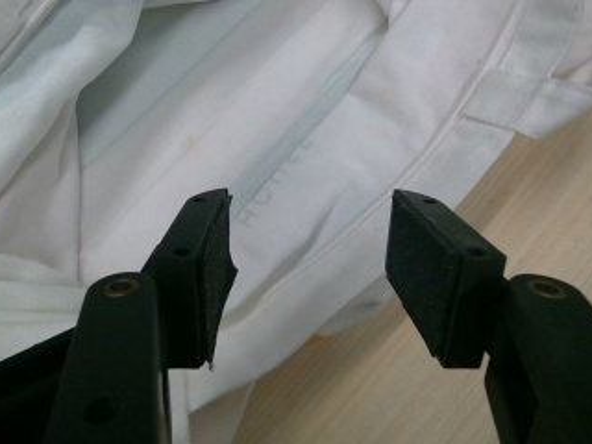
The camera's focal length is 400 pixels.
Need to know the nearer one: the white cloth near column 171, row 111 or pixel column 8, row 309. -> It looks like pixel column 8, row 309 is nearer.
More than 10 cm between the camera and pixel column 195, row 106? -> yes
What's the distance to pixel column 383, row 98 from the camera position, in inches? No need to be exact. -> Around 8 in.
